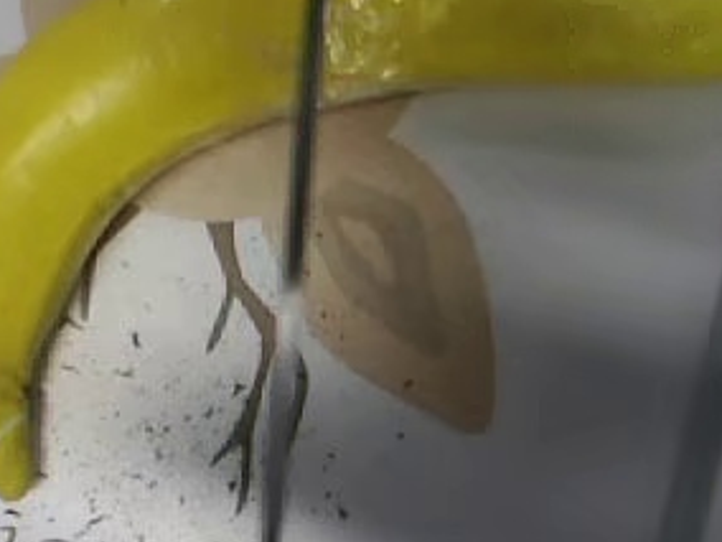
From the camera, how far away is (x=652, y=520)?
251 millimetres

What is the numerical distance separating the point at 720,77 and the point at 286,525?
117 millimetres

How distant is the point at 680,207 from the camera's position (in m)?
0.25

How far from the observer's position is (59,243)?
0.22 m

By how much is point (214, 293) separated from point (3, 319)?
0.143 ft

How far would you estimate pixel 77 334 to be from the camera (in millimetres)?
249

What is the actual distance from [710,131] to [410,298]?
0.07 metres

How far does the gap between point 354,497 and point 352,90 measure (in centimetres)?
8.1

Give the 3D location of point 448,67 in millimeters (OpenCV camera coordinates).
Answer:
(15, -36, 224)

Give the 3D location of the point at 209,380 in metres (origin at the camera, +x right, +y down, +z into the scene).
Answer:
(-0.030, 0.022, 0.249)

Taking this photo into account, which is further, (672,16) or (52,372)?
(52,372)

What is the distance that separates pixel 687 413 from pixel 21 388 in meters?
0.13

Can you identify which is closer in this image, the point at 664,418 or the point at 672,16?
the point at 672,16

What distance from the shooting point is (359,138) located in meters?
0.25

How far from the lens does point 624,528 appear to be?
25.0cm

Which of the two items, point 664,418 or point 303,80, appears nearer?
point 303,80

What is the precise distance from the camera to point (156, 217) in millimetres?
248

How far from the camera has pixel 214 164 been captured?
0.25 m

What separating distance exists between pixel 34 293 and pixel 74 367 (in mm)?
28

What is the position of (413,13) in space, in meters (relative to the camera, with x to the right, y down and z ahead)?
(0.009, -0.044, 0.220)

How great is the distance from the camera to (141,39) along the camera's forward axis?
216mm
